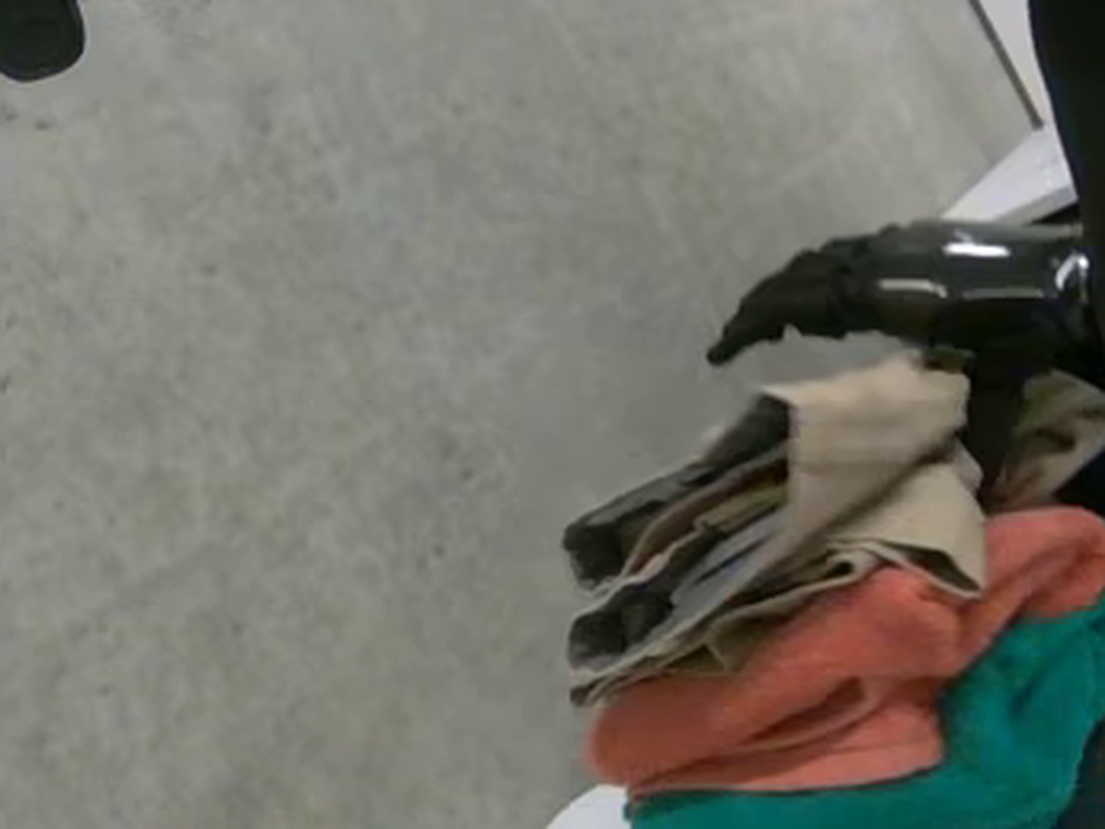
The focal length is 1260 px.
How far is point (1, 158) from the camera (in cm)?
78.2
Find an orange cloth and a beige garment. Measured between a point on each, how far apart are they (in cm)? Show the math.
Orange cloth: at (834, 702), depth ≈ 50.9 cm
Beige garment: at (1071, 420), depth ≈ 54.7 cm
Gap across the image ≈ 15.9 cm
Depth gap = 54.7 − 50.9 = 3.8 cm
Distance = √(gap across the image² + depth gap²) = √(15.9² + 3.8²) = 16.3 cm
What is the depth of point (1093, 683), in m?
0.528
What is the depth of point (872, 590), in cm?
49.5
